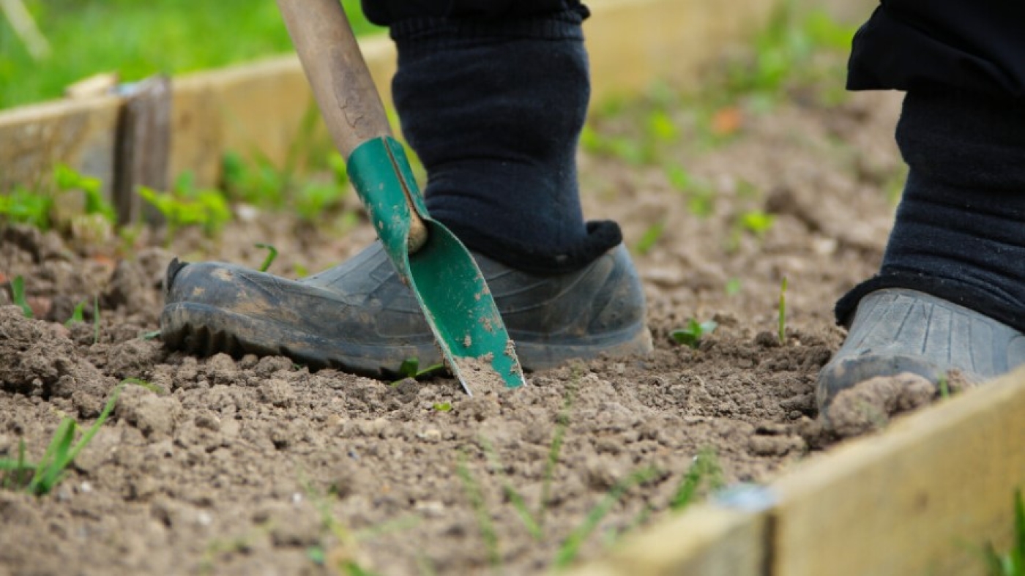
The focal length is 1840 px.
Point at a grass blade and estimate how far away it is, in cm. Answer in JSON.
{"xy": [553, 456], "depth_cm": 91.0}
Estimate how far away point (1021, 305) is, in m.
1.03
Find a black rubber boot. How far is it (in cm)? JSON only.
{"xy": [394, 317], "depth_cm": 110.2}
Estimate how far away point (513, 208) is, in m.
1.14
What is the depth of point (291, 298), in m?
1.09
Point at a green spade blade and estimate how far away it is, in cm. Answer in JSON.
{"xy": [435, 268], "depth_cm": 108.6}
